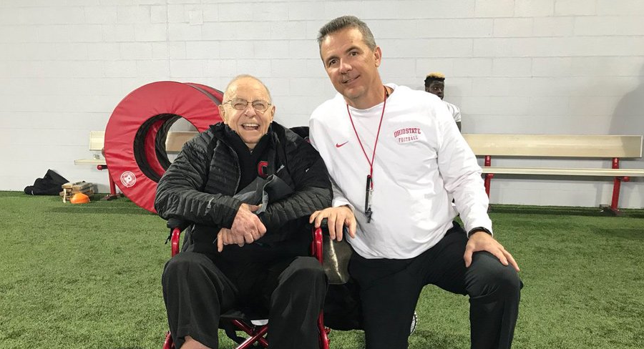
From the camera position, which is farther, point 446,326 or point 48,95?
point 48,95

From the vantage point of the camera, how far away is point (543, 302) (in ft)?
7.38

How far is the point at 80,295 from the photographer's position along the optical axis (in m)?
2.33

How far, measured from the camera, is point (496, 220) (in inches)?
150

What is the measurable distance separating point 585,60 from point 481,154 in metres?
1.29

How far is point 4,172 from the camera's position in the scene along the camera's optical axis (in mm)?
5094

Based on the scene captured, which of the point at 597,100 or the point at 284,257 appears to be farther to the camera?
the point at 597,100

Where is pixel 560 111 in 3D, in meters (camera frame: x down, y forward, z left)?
(-0.62, 4.24, -2.33)

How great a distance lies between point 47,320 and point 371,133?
175 cm

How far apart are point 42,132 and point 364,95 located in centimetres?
476

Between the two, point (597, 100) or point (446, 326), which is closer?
point (446, 326)

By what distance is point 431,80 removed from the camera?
3910 mm

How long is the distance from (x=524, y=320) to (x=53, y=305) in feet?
7.65

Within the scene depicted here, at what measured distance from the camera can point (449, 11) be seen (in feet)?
13.9

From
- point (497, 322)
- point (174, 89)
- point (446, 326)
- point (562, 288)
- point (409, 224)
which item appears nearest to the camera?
point (497, 322)

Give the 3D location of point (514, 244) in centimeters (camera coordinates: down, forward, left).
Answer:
(51, 315, -139)

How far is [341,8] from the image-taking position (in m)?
4.35

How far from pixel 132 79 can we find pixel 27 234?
2.04 m

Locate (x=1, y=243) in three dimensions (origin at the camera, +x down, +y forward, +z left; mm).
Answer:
(503, 3162, 2334)

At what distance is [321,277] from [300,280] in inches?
2.7

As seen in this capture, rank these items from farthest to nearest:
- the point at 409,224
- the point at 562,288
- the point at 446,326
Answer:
the point at 562,288, the point at 446,326, the point at 409,224

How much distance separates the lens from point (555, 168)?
420cm

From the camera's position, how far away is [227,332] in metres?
1.63
